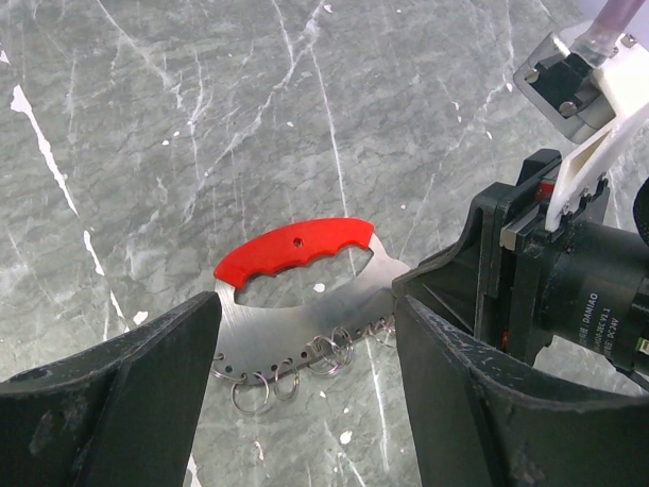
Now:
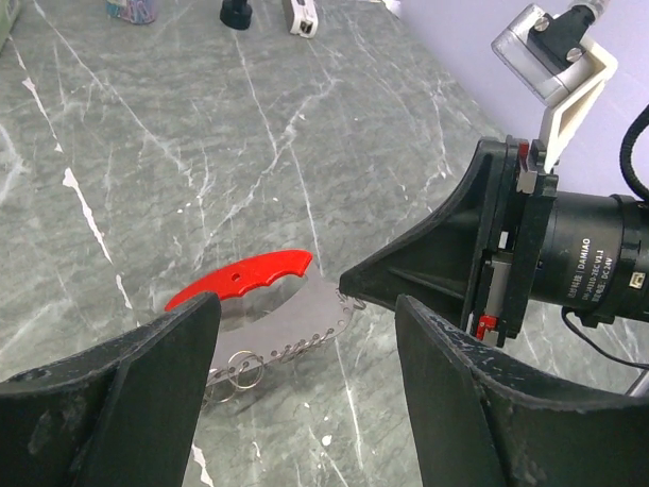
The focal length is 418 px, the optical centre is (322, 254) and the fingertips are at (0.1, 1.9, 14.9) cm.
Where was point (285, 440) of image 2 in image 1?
[294, 439]
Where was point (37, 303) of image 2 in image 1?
out of view
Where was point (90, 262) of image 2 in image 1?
[50, 214]
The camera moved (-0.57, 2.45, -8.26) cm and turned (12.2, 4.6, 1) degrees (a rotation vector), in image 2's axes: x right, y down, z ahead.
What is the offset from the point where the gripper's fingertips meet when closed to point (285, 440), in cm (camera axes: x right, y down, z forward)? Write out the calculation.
In image 1: (294, 439)
Lens distortion: small
Without the rotation = (294, 439) rotated by (-12.2, -4.6, -1) degrees = (258, 562)
Parallax in y = 562 - 440 = 122 px
Pixels from centre = 562 - 254 = 308 px
Depth = (focal length * move down - pixels from centre * move ahead) / parallax = (418 * 2.45 - 308 * (-8.26)) / 122 = (1024.1 - (-2544.08)) / 122 = 3568.18 / 122 = 29.2 cm
Right of the camera ~ -2.7 cm
Down from the camera ~ 13.1 cm
From the fingertips = (right, down, depth) - fingertips = (-2.7, 13.1, 29.2) - (0.1, 1.9, 14.9) = (-2.8, 11.2, 14.3) cm
Between the fingers? no
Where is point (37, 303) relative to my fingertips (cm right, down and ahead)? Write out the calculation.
In image 1: out of view, so can't triangulate
Estimated depth ~ 28.7 cm
Right of the camera ~ -19.9 cm
Down from the camera ~ 3.4 cm
From the fingertips = (right, down, depth) - fingertips = (-19.9, 3.4, 28.7) - (0.1, 1.9, 14.9) = (-20.0, 1.5, 13.8) cm
Between the fingers? no
